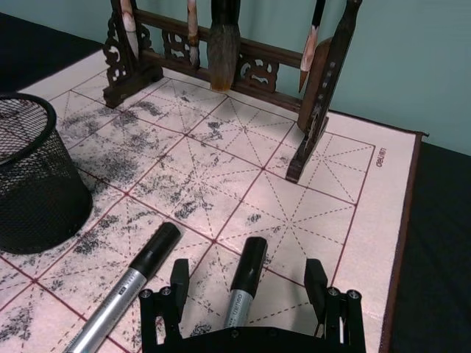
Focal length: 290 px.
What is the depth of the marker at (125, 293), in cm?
20.2
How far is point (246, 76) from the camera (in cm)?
30.1
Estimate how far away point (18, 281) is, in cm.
21.7
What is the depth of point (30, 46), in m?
0.479
